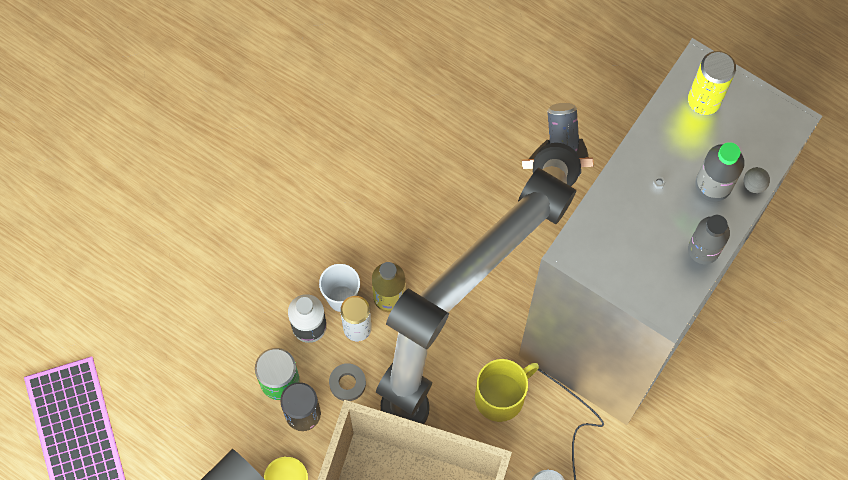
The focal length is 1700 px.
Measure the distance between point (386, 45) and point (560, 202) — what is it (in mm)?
694

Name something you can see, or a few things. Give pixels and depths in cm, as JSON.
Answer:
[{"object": "bottle", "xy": [307, 318], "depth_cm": 305.5}]

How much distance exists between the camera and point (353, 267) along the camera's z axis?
3.211 metres

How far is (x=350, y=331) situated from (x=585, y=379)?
437mm

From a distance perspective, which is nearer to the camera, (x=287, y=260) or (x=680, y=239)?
(x=680, y=239)

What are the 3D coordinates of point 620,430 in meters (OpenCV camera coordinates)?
(0.361, 0.350, 3.118)

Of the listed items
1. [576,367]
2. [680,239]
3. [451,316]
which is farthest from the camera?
[451,316]

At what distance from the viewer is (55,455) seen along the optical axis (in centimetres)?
308.6

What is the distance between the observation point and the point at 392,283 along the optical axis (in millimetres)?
3048

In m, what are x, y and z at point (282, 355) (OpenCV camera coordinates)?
(-0.254, 0.207, 3.046)

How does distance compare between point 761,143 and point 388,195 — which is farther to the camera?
point 388,195

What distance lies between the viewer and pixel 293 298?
319.2 centimetres

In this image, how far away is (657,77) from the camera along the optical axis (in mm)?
3332

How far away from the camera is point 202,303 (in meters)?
3.189

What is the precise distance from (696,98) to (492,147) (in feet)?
2.423

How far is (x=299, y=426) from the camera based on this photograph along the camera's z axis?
10.069 feet

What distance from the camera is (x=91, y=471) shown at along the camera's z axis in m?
3.074

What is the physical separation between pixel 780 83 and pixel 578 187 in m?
0.457
